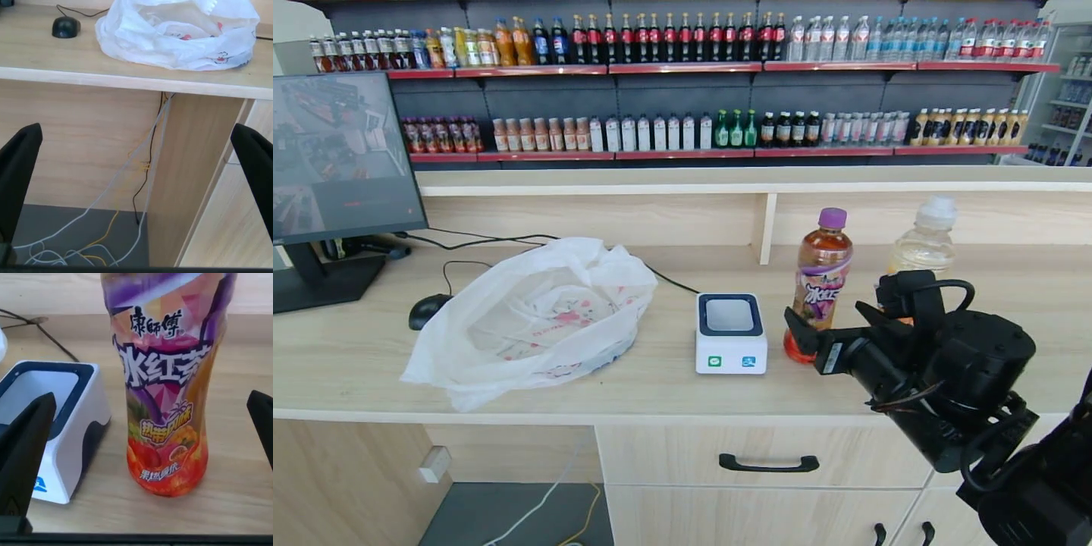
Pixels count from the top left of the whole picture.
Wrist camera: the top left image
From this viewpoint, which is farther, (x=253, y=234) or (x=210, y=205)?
(x=253, y=234)

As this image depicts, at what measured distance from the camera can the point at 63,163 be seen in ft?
3.704

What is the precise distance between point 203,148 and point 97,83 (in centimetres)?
32.9

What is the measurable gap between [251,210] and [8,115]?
0.912 m

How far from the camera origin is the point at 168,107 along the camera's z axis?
0.924m

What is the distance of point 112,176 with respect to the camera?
1181 mm

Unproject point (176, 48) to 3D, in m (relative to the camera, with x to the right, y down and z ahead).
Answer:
(0.056, -0.128, 0.368)

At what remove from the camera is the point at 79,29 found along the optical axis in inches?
21.76

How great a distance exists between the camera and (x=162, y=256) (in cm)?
93.0

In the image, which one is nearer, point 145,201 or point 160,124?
point 160,124

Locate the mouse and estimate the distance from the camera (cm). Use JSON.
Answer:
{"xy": [65, 27], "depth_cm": 51.4}

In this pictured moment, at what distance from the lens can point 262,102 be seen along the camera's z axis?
40.7 centimetres

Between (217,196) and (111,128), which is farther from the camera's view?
(111,128)

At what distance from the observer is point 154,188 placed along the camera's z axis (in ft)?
3.696

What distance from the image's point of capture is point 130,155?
3.583ft

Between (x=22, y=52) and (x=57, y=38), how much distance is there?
0.392ft

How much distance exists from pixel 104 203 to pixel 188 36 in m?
0.969

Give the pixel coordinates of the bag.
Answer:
(177, 34)

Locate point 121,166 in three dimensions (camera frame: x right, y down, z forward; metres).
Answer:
(-0.073, 0.140, 1.139)
